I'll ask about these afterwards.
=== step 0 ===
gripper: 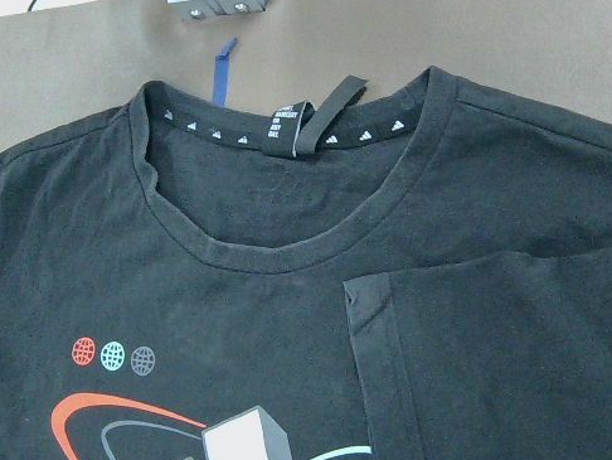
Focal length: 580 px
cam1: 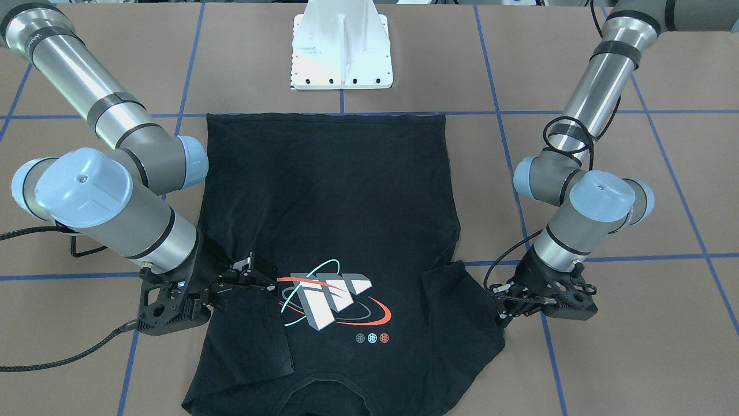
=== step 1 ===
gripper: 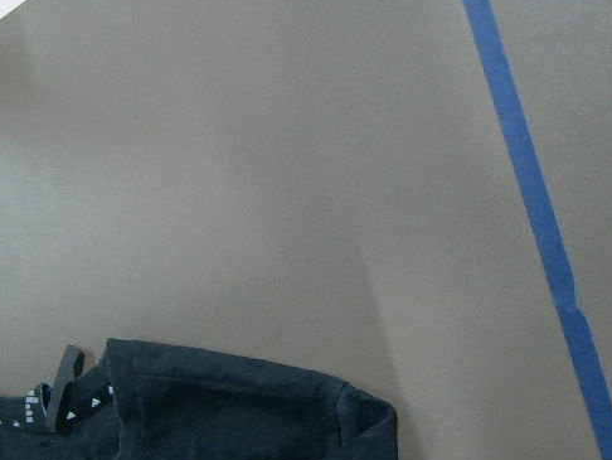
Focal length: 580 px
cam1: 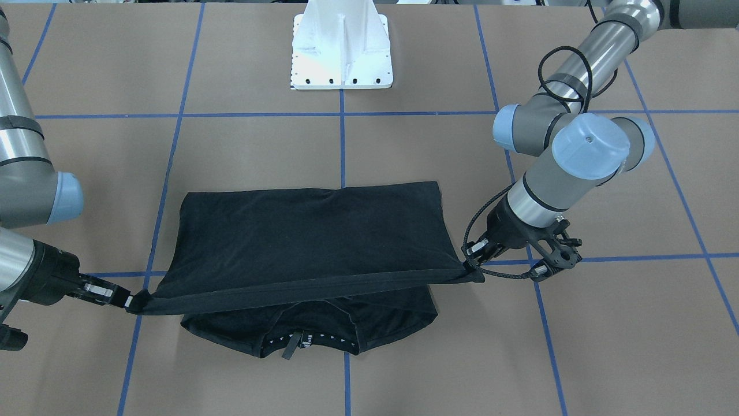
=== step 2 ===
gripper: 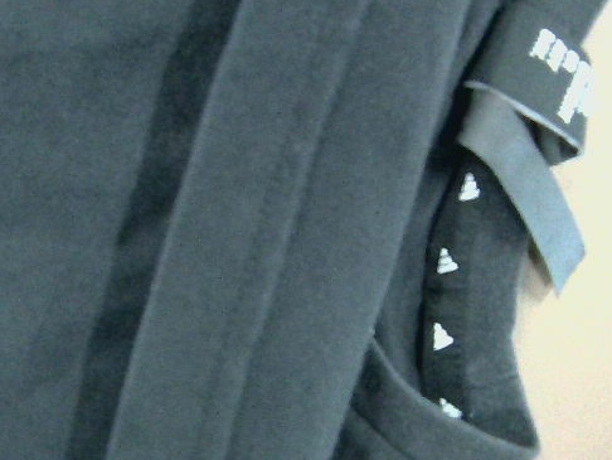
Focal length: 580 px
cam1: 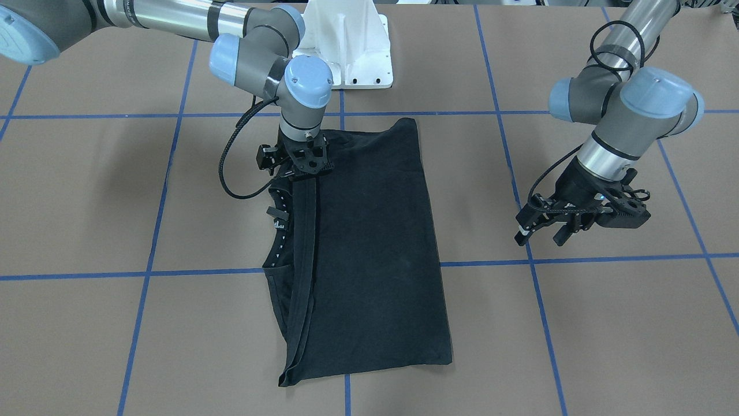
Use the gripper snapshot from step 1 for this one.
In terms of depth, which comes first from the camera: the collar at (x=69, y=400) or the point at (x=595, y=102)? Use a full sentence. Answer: Of the collar at (x=69, y=400) and the point at (x=595, y=102), the camera is closer to the point at (x=595, y=102).
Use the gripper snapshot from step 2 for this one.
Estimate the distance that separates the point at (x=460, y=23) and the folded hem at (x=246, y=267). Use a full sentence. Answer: In the real scene, the point at (x=460, y=23) and the folded hem at (x=246, y=267) are separated by 7.2 centimetres, point to point.
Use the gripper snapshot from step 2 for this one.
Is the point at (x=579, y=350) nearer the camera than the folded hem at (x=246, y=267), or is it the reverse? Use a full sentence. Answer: Of the point at (x=579, y=350) and the folded hem at (x=246, y=267), the camera is closer to the folded hem at (x=246, y=267).
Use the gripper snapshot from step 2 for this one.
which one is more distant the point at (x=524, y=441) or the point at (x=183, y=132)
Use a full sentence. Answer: Comparing how far the point at (x=524, y=441) and the point at (x=183, y=132) are from the camera, the farther is the point at (x=524, y=441).
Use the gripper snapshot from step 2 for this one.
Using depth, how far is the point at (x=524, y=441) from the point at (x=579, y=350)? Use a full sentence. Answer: A straight line from the point at (x=524, y=441) to the point at (x=579, y=350) would be 3.2 centimetres long.
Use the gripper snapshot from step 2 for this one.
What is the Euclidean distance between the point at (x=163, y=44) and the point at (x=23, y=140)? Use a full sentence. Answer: The distance separating the point at (x=163, y=44) and the point at (x=23, y=140) is roughly 3.4 centimetres.
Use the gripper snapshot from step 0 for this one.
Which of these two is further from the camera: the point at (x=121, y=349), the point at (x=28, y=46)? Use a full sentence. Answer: Between the point at (x=121, y=349) and the point at (x=28, y=46), the one lying at greater depth is the point at (x=28, y=46).
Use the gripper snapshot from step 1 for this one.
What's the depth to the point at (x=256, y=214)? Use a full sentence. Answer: The z-distance from the camera to the point at (x=256, y=214) is 30.5 centimetres.
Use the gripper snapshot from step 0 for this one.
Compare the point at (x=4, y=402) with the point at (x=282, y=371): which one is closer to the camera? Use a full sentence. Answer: Of the point at (x=4, y=402) and the point at (x=282, y=371), nearest the camera position is the point at (x=282, y=371).
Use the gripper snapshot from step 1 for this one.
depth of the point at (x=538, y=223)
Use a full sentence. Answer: Relative to the camera, the point at (x=538, y=223) sits at a depth of 24.6 centimetres.
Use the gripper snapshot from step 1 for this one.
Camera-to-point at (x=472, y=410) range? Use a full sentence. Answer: Relative to the camera, the point at (x=472, y=410) sits at a depth of 25.8 centimetres.
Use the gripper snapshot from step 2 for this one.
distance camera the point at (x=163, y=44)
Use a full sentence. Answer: The estimated depth of the point at (x=163, y=44) from the camera is 12.0 centimetres.
